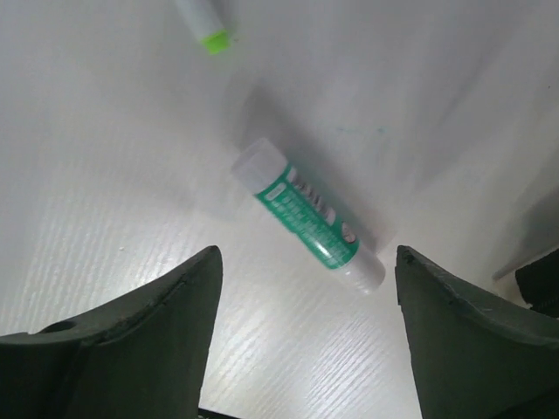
(1) The glue stick @ (312, 218) from the green-tipped pen @ (206, 20), distance? [mm] Format: JSON
Solution: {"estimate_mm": 79}
(2) Which lies at the greater depth: point (148, 243) or the green-tipped pen @ (206, 20)? Format: JSON
Solution: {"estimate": "point (148, 243)"}
(3) Distance of the glue stick @ (312, 218) from the lens? [mm] Format: JSON
Solution: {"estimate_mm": 147}
(4) Which one's nearer, point (18, 301) or point (460, 112)? Format: JSON
Solution: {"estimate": "point (460, 112)"}
(5) which is deeper point (154, 231) or point (226, 66)
Format: JSON
Solution: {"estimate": "point (154, 231)"}
